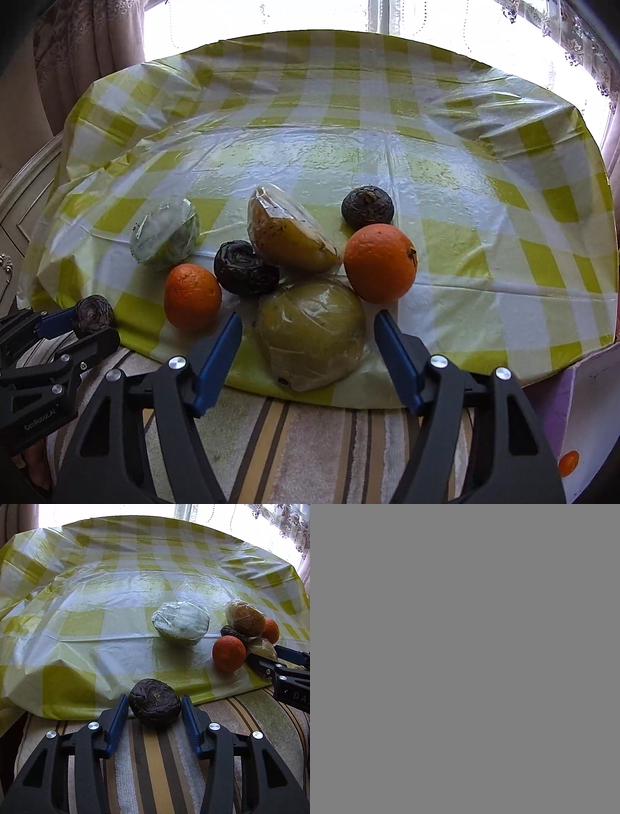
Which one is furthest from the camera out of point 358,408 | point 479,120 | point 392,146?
point 479,120

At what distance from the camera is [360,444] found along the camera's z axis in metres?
0.09

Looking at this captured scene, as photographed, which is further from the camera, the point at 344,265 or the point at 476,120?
the point at 476,120

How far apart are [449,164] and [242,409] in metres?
0.31

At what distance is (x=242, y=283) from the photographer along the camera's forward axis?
5.00 inches

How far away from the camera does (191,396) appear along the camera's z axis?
61 millimetres

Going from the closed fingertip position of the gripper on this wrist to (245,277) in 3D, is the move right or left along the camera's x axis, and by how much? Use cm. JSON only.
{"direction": "left", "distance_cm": 3.6}

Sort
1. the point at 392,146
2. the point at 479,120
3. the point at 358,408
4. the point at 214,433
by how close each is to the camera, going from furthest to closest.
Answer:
1. the point at 479,120
2. the point at 392,146
3. the point at 358,408
4. the point at 214,433

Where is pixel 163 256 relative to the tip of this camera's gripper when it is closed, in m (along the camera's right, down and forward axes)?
(-0.095, -0.036, 0.005)

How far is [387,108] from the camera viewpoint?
354 millimetres

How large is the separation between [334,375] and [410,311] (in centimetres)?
6.2

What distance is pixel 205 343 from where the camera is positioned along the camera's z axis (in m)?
0.09

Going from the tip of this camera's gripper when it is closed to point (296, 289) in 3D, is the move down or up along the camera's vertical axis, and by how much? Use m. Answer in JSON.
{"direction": "up", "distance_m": 0.019}

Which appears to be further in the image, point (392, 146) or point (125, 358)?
point (392, 146)

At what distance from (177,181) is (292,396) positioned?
0.25 meters

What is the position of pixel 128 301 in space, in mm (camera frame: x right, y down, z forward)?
(-139, 35, 143)

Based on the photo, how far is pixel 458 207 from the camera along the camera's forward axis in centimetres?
19.2

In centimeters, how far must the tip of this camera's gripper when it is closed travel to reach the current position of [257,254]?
4.8

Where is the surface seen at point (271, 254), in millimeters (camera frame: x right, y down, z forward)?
(-19, -1, 119)

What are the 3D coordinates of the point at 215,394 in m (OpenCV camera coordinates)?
(-0.036, 0.052, 0.075)

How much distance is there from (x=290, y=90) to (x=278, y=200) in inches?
16.69

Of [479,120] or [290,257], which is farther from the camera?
[479,120]

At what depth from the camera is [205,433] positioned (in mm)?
83

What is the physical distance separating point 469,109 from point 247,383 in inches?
19.84

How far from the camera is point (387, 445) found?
86 mm

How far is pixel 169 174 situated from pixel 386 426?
32.5 centimetres

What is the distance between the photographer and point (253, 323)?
13.4cm
